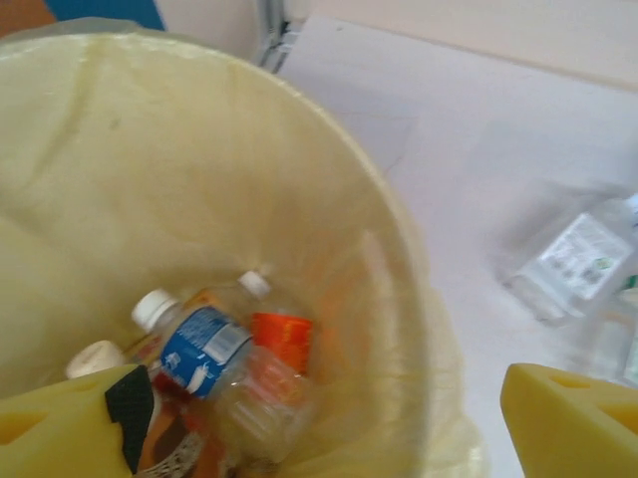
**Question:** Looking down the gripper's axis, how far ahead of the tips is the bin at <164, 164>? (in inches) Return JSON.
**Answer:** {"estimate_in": 6.4}

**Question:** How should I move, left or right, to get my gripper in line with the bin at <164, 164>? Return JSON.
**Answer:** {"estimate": "left"}

